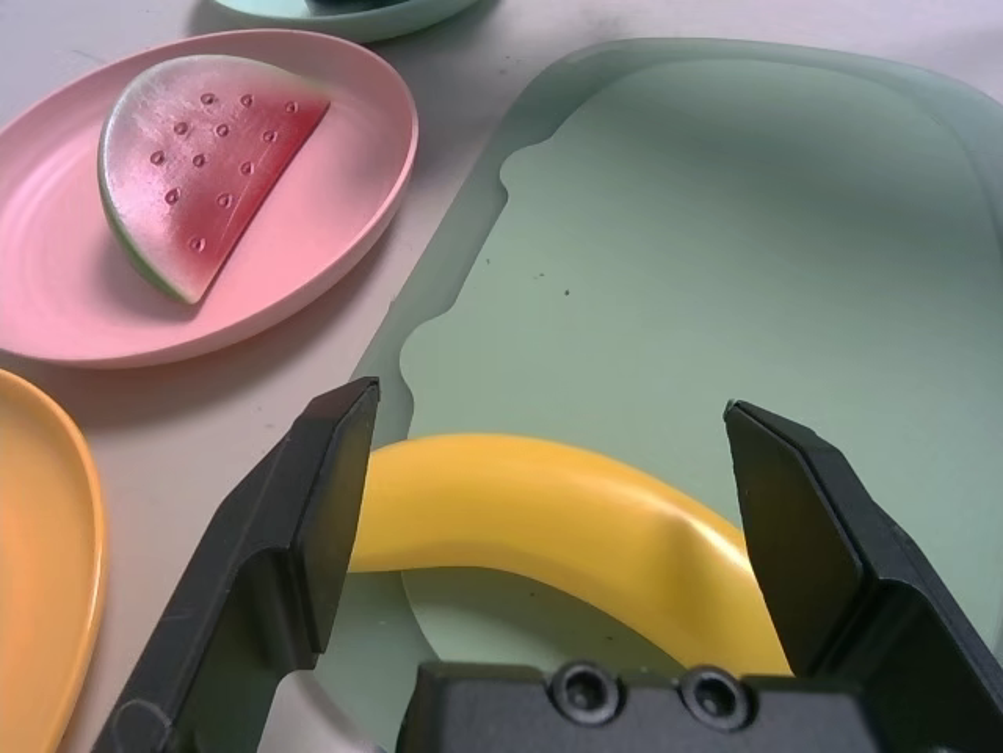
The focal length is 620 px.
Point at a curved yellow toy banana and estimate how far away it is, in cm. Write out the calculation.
Position in the image: (569, 518)
Edges: (570, 594), (609, 458)
Apparent size = sqrt((609 - 570)^2 + (594 - 458)^2) = 141 px
Physical size: about 3.5 cm
Distance from the camera = focal length * physical size / apparent size = 620 * 3.5 / 141 = 15.4 cm
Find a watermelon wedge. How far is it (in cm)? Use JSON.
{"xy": [199, 137], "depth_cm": 25.9}
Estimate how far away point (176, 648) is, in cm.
6.6
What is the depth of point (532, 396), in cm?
21.1
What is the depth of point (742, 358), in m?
0.21
